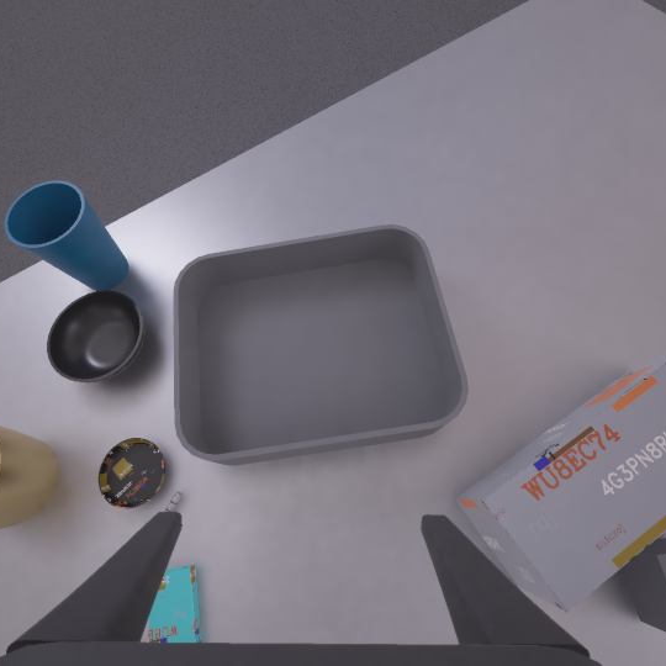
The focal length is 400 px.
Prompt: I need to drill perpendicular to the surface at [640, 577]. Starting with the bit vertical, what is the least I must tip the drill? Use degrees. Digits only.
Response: 90

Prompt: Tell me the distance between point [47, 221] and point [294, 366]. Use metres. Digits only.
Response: 0.295

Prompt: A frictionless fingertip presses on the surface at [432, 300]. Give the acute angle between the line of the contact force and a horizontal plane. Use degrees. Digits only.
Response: 1

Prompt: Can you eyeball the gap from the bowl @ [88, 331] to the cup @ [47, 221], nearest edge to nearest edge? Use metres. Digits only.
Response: 0.016

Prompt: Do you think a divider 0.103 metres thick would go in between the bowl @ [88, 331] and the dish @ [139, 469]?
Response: No

